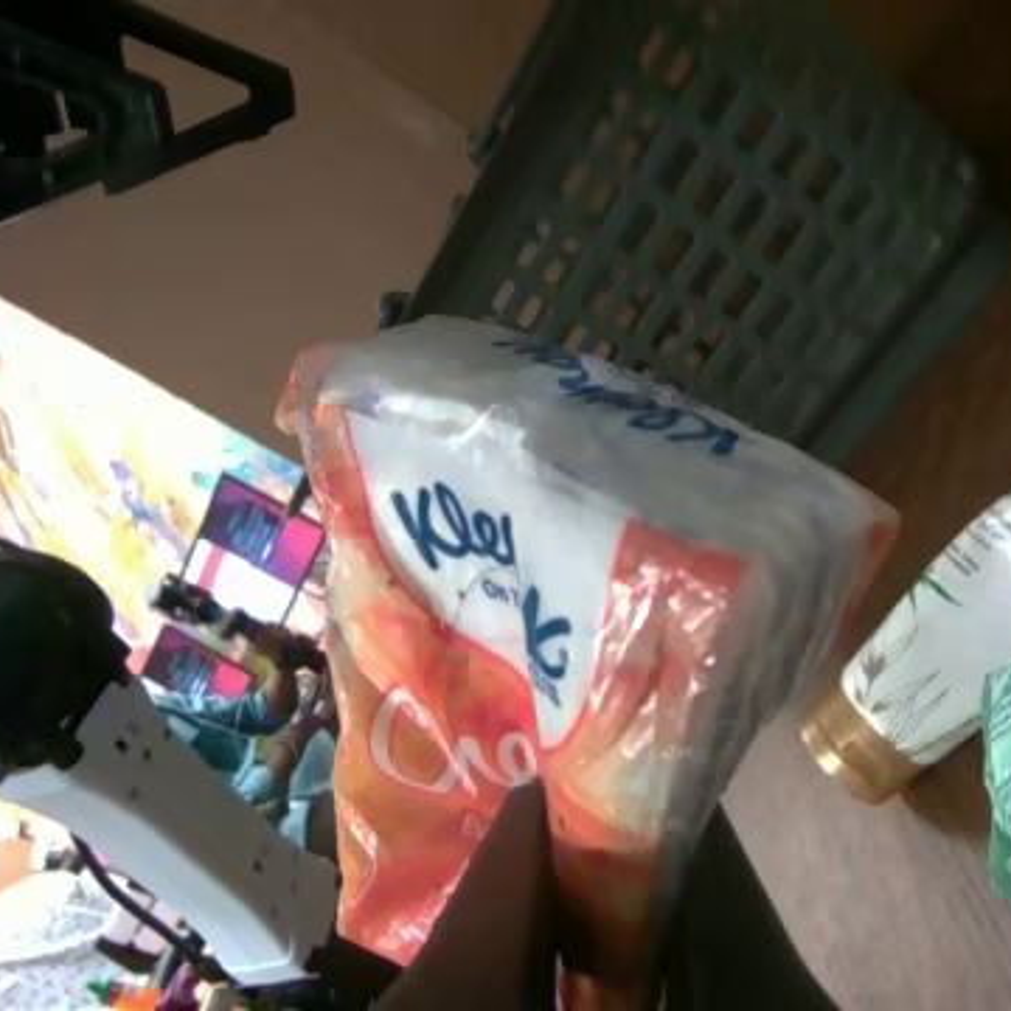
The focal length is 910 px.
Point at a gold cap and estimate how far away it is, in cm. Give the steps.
Position in the image: (857, 756)
Edge pixels: (815, 710), (895, 793)
Apparent size = sqrt((895 - 815)^2 + (793 - 710)^2) = 115 px
Real size ≈ 4.4 cm
Distance = focal length * real size / apparent size = 910 * 4.4 / 115 = 34.8 cm
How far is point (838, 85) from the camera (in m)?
0.46
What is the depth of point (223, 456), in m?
2.86
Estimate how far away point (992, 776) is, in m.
0.29
